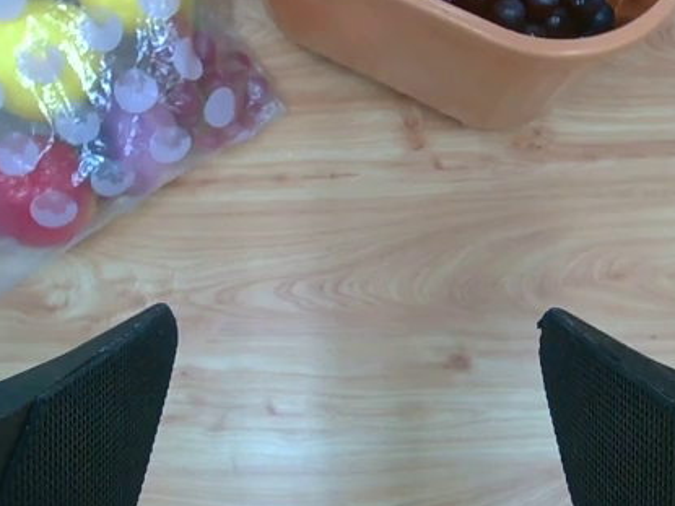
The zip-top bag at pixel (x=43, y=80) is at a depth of 37.5 cm.
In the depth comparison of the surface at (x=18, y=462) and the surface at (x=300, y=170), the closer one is the surface at (x=18, y=462).
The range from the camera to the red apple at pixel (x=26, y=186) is 38.6 cm.
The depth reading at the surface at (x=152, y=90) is 38.1 cm.
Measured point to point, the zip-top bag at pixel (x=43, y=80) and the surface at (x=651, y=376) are 37.6 cm apart.
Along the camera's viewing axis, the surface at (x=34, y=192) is 38.9 cm out.
